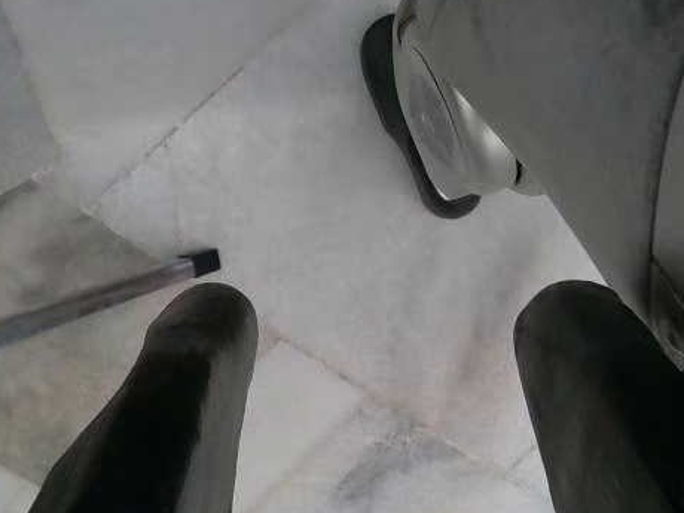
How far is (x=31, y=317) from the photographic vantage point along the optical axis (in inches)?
17.16

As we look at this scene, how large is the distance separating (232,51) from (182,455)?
0.522 m

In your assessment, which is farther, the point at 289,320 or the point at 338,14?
the point at 289,320

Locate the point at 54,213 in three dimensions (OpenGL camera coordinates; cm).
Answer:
(-26.8, 4.0, -56.7)

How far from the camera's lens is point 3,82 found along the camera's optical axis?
0.540 m

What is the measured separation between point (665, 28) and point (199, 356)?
0.242 ft

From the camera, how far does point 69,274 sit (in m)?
0.580

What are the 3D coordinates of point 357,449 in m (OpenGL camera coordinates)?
(0.019, -0.206, -0.628)

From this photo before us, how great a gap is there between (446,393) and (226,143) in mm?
329

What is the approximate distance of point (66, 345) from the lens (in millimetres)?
595

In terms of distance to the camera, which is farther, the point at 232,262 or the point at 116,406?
the point at 232,262

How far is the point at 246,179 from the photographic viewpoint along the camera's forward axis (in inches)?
22.27

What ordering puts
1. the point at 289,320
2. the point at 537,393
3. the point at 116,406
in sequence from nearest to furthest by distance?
the point at 116,406
the point at 537,393
the point at 289,320

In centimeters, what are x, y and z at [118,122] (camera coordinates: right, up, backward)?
(-20.0, 12.0, -55.1)

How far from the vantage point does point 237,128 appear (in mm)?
555

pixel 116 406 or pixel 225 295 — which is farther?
pixel 225 295

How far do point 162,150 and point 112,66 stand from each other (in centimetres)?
8.3

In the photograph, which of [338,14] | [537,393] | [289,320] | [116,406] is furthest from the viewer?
[289,320]

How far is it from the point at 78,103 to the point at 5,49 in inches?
2.88

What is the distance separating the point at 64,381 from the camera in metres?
0.603

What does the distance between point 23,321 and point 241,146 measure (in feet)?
0.785

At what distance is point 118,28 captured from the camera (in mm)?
533

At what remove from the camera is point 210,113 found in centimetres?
55.2
